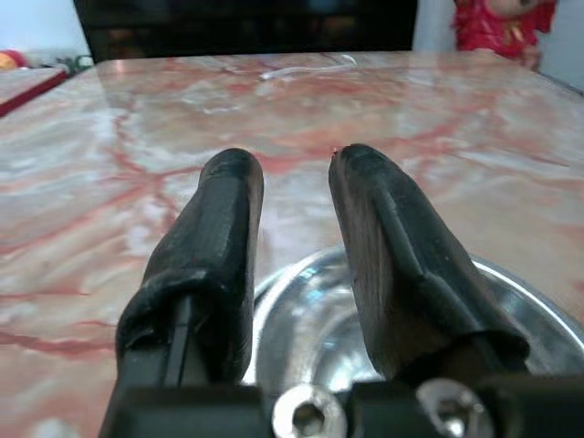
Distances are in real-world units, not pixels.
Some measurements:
- dist point (x=505, y=346) to point (x=452, y=36): 1428 millimetres
- depth of point (x=3, y=172): 392 millimetres
- measured depth of point (x=285, y=65): 716 millimetres
- point (x=72, y=338) observed depth: 217 millimetres
- depth gap point (x=292, y=110) vs point (x=76, y=235): 211 millimetres
